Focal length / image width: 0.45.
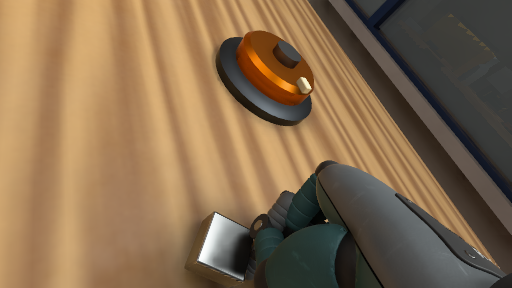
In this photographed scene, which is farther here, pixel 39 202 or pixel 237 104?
pixel 237 104

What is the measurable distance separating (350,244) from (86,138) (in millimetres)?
175

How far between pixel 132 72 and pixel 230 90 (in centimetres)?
10.2

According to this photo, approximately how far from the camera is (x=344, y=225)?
95mm

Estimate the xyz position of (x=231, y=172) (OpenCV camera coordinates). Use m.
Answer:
(-0.022, 0.026, 0.217)

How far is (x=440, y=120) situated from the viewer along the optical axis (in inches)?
52.55

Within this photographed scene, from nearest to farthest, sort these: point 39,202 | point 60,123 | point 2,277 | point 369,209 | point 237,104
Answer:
point 369,209 < point 2,277 < point 39,202 < point 60,123 < point 237,104

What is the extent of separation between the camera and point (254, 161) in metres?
0.240

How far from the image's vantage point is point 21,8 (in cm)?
19.3

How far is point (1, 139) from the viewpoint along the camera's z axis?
0.139 m

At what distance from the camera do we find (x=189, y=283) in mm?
151

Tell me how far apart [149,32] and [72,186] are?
18.7 centimetres

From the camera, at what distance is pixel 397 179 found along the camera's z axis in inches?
15.56

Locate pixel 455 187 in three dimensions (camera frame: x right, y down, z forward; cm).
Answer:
(119.2, 26.0, 143.1)

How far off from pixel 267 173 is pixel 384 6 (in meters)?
1.884

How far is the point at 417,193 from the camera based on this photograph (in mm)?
408

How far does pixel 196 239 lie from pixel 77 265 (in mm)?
65

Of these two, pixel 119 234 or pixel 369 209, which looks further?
pixel 119 234

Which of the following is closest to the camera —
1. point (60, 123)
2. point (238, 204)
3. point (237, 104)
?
point (60, 123)

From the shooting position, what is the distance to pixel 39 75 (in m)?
0.171

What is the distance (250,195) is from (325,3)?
2.359 m

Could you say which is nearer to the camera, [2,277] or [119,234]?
[2,277]

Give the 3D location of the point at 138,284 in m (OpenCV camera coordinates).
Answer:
(-0.067, 0.080, 0.137)
